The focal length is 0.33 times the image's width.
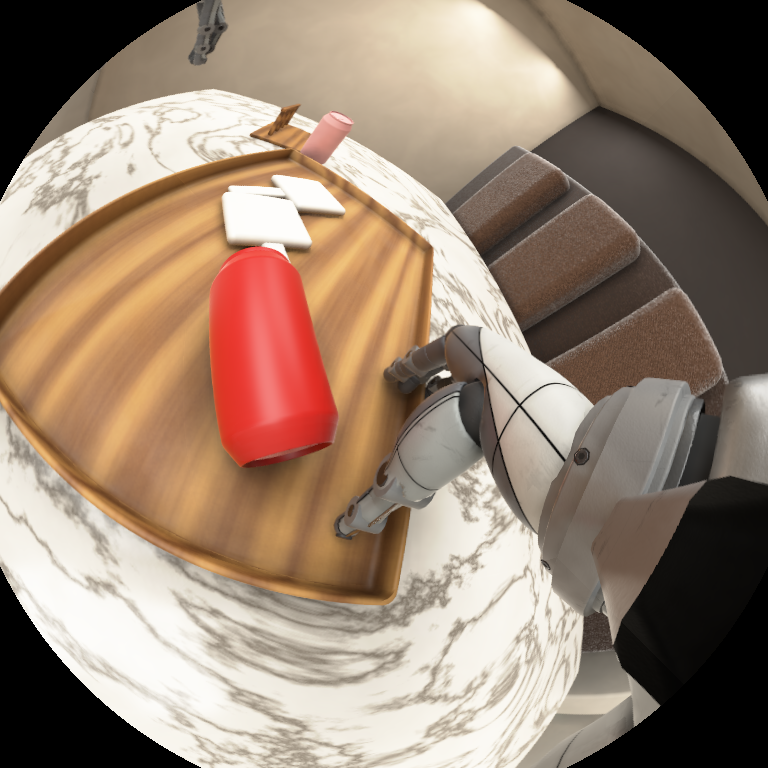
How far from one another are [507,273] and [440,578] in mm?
937

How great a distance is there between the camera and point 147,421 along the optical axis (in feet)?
0.320

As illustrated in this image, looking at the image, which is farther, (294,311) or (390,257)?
(390,257)

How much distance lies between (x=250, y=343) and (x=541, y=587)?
48.8 centimetres

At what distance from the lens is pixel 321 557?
0.420 feet

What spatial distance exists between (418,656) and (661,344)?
0.799 m

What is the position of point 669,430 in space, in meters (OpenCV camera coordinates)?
(0.052, 0.008, 0.025)

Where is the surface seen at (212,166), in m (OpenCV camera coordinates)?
(-0.204, -0.258, 0.175)

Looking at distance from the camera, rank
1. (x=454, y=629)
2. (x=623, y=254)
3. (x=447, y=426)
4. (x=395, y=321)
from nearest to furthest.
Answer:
1. (x=447, y=426)
2. (x=454, y=629)
3. (x=395, y=321)
4. (x=623, y=254)

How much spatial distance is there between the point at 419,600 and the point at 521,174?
136.6cm

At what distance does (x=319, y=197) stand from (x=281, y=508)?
366 millimetres

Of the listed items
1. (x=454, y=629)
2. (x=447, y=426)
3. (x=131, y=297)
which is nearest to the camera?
(x=447, y=426)

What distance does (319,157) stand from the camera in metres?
0.349

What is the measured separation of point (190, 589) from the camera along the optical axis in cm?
7.6

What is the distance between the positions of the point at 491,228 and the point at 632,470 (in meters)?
1.180

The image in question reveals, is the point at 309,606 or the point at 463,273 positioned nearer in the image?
the point at 309,606

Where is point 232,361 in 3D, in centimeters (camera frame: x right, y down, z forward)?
(-6.6, -1.0, 9.7)

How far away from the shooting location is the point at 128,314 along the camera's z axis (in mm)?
104

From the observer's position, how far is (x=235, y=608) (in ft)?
0.279

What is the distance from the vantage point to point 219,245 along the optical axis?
17.1 cm

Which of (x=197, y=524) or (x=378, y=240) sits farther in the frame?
(x=378, y=240)

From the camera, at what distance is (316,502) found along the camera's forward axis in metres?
0.144

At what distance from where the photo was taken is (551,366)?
2.129ft
